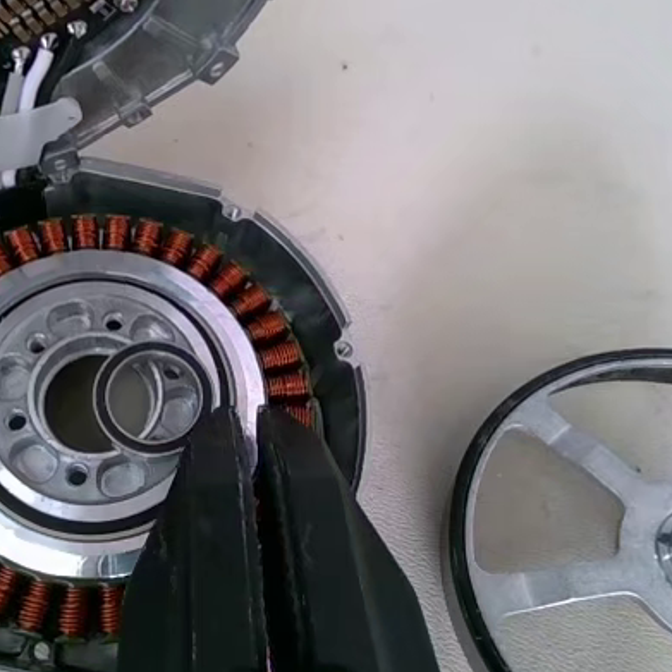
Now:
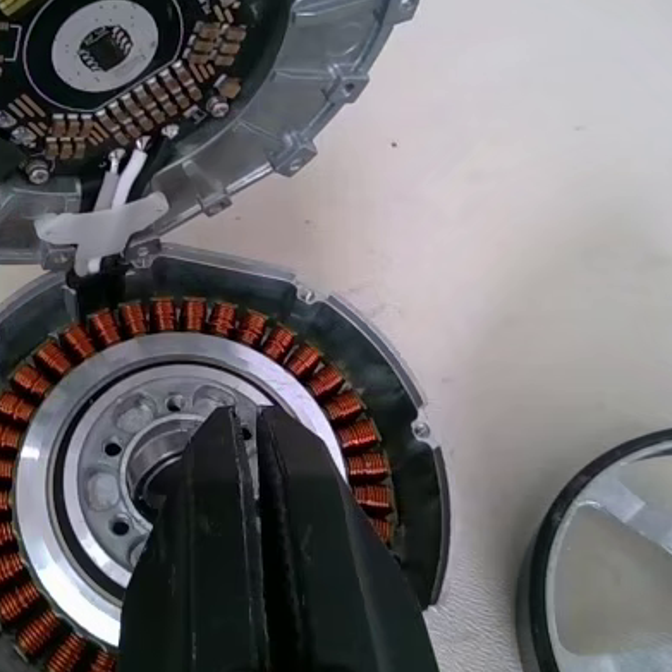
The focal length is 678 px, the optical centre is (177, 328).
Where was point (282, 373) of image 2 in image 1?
[205, 293]
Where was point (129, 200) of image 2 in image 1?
[37, 104]
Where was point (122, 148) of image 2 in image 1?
[26, 46]
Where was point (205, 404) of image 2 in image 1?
[119, 321]
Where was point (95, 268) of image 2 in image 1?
[10, 182]
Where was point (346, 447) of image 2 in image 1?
[267, 368]
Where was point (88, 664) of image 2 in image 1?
out of view
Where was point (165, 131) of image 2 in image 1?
[72, 28]
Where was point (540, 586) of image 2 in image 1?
[459, 508]
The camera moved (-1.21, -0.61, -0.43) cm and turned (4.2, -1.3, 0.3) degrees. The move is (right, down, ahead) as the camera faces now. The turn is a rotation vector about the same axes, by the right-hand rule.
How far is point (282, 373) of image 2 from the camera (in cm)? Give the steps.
In image 1: (205, 293)
Lens distortion: small
With the camera's turn undone = (205, 293) rotated by (-4.2, 1.3, -0.3) degrees = (220, 343)
Disparity in x = 220 - 282 = -62 px
Pixels from centre = 220 - 177 = 43 px
Depth = (focal length * move right - pixels from centre * move ahead) / disparity = (678 * (-1.21) - 43 * (-0.43)) / (-62) = (-820.38 - (-18.49)) / (-62) = -801.89 / (-62) = 12.9 cm
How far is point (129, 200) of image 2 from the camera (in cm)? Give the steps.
In image 1: (37, 104)
Lens distortion: small
With the camera's turn undone = (37, 104) rotated by (-4.2, 1.3, -0.3) degrees = (55, 159)
Disparity in x = 55 - 129 = -74 px
Pixels from centre = 55 - 177 = -122 px
Depth = (focal length * move right - pixels from centre * move ahead) / disparity = (678 * (-1.21) - (-122) * (-0.43)) / (-74) = (-820.38 - 52.46) / (-74) = -872.84 / (-74) = 11.8 cm
